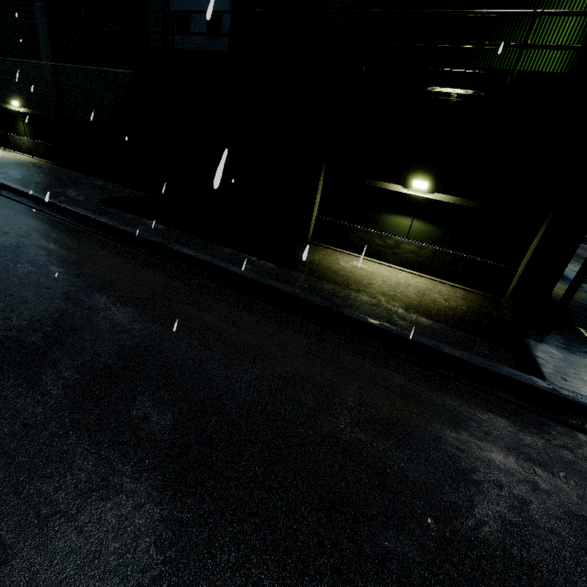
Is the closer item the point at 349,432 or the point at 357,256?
the point at 349,432

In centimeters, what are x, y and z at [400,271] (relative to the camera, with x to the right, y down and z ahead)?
(378, -76, 1039)

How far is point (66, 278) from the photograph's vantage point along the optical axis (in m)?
5.94

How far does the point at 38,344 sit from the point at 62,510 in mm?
2605

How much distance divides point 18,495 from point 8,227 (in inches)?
327

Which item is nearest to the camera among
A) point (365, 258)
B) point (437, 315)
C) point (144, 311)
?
point (144, 311)

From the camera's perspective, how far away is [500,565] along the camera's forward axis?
268 centimetres

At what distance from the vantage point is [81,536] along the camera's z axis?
2.32m

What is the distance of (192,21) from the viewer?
37.6 ft

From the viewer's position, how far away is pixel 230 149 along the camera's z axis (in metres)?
12.4

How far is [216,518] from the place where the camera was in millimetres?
2604

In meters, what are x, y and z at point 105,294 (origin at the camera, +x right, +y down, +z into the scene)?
(-3.61, 0.03, 5.65)

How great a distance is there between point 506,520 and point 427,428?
1.16 meters

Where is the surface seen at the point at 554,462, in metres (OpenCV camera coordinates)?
(3.47, 2.25, 3.90)

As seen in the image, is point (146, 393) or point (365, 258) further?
point (365, 258)

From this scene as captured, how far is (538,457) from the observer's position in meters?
3.94

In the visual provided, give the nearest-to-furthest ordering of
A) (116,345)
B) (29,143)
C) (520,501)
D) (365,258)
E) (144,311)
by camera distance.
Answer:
(520,501), (116,345), (144,311), (365,258), (29,143)

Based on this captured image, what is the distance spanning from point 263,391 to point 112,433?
1808mm

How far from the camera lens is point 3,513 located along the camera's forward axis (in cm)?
237

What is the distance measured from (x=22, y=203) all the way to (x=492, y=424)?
46.3ft

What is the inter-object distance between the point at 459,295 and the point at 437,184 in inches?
143

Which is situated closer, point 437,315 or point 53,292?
point 53,292

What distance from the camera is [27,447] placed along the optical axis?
9.38 feet
